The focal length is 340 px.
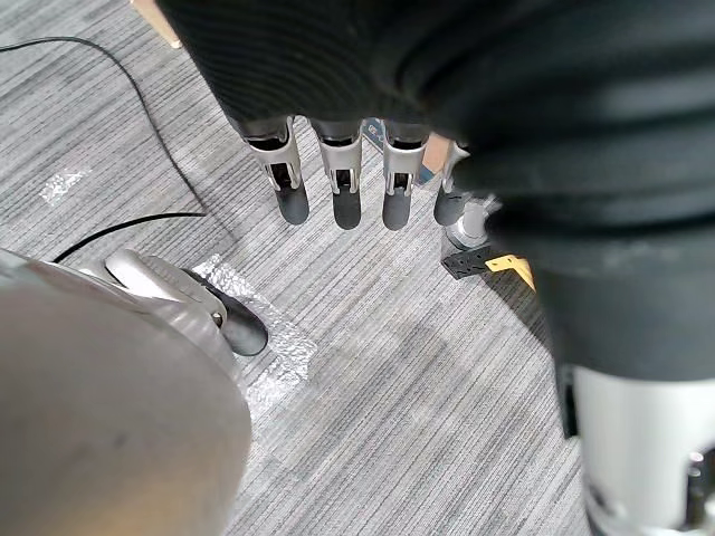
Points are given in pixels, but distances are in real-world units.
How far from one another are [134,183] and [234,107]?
0.612 metres

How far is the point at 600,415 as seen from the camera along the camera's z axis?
0.211 ft

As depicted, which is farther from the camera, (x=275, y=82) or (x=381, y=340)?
(x=381, y=340)

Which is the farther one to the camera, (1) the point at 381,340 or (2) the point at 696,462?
(1) the point at 381,340

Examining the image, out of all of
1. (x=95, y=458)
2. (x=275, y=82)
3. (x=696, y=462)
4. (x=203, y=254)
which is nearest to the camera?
(x=696, y=462)

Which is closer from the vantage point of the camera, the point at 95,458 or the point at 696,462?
the point at 696,462

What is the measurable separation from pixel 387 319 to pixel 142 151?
0.513 meters

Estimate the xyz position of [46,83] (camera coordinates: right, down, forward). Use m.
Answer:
(-0.542, -0.335, 0.552)

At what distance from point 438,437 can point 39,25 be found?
3.181ft

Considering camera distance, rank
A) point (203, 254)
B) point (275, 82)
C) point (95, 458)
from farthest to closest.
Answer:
point (203, 254) → point (95, 458) → point (275, 82)

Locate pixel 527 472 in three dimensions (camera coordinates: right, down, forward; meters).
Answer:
(0.306, 0.367, 0.650)

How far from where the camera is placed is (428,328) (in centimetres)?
61.8

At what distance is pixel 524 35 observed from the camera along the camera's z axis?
4.6 centimetres

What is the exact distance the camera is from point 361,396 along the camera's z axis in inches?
23.06

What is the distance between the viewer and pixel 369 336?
595 millimetres

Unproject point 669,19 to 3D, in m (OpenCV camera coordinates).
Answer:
(0.036, -0.031, 0.039)

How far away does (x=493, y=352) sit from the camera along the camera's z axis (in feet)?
2.120

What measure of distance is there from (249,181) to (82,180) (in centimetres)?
27.0

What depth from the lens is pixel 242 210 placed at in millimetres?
574

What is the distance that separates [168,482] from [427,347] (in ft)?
1.685

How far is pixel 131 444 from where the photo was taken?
12.7 centimetres

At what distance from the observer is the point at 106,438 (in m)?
0.119

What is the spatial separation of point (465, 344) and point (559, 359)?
1.933 ft
